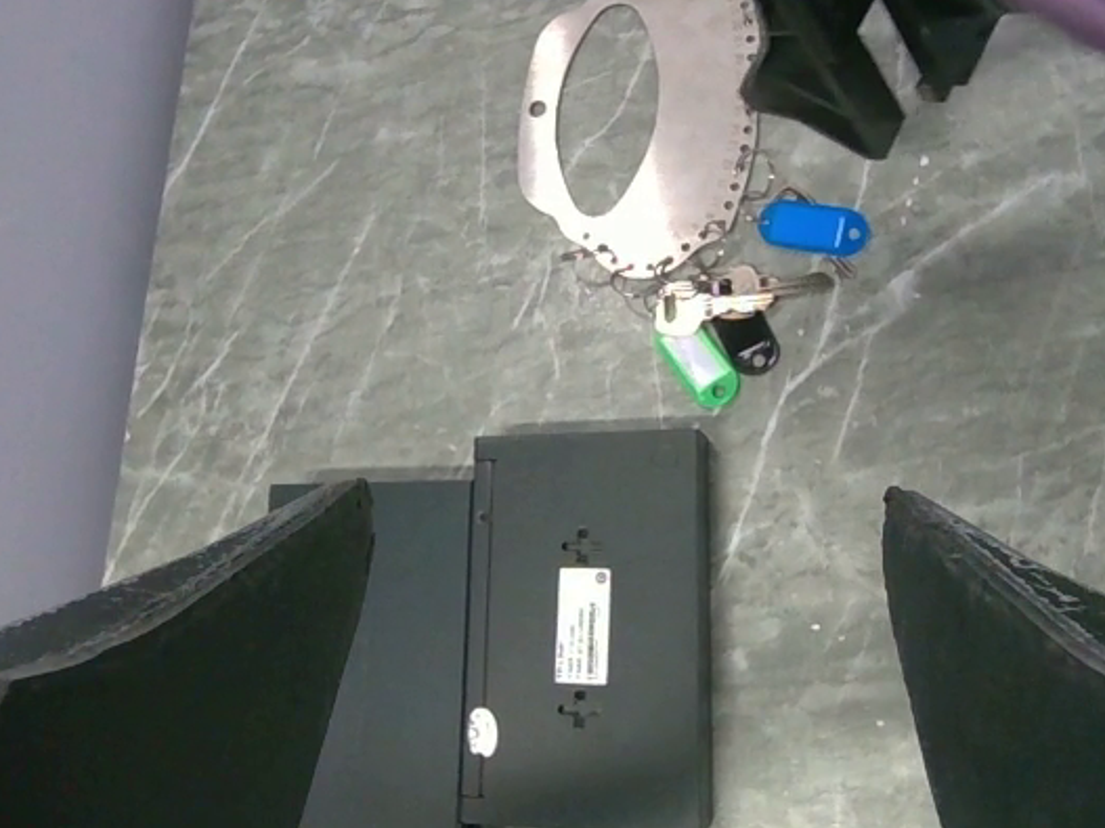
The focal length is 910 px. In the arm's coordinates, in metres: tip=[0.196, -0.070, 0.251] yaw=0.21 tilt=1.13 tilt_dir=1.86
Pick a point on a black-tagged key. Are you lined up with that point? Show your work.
Black-tagged key: pixel (747, 336)
Spot straight below the gripper: (748, 570)
Error right in the picture ≈ 0.001 m
Error up in the picture ≈ 0.102 m
Picture right, in the arm's axes = (cos(yaw), sin(yaw)) = (cos(0.21), sin(0.21)) = (0.978, 0.208)
Picture up, in the arm's axes = (-sin(yaw), cos(yaw)) = (-0.208, 0.978)
Move = error right × picture right + error up × picture up = 0.001 × (0.978, 0.208) + 0.102 × (-0.208, 0.978) = (-0.020, 0.100) m
Goal = tip + move = (0.196, -0.070) + (-0.020, 0.100) = (0.176, 0.030) m
Length of the move = √((-0.020)² + 0.100²) = 0.102 m
Lined up (within 0.02 m)? 0.102 ≥ 0.02, so no
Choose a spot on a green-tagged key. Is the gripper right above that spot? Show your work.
Green-tagged key: pixel (692, 351)
Spot straight below the gripper: (748, 570)
Error right in the picture ≈ -0.024 m
Error up in the picture ≈ 0.096 m
Picture right, in the arm's axes = (cos(yaw), sin(yaw)) = (cos(0.21), sin(0.21)) = (0.978, 0.208)
Picture up, in the arm's axes = (-sin(yaw), cos(yaw)) = (-0.208, 0.978)
Move = error right × picture right + error up × picture up = -0.024 × (0.978, 0.208) + 0.096 × (-0.208, 0.978) = (-0.043, 0.089) m
Goal = tip + move = (0.196, -0.070) + (-0.043, 0.089) = (0.153, 0.019) m
Length of the move = √((-0.043)² + 0.089²) = 0.099 m
Lined up (within 0.02 m)? 0.099 ≥ 0.02, so no
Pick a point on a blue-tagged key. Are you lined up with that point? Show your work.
Blue-tagged key: pixel (804, 225)
Spot straight below the gripper: (748, 570)
Error right in the picture ≈ 0.028 m
Error up in the picture ≈ 0.149 m
Picture right, in the arm's axes = (cos(yaw), sin(yaw)) = (cos(0.21), sin(0.21)) = (0.978, 0.208)
Picture up, in the arm's axes = (-sin(yaw), cos(yaw)) = (-0.208, 0.978)
Move = error right × picture right + error up × picture up = 0.028 × (0.978, 0.208) + 0.149 × (-0.208, 0.978) = (-0.004, 0.152) m
Goal = tip + move = (0.196, -0.070) + (-0.004, 0.152) = (0.192, 0.082) m
Length of the move = √((-0.004)² + 0.152²) = 0.152 m
Lined up (within 0.02 m)? 0.152 ≥ 0.02, so no
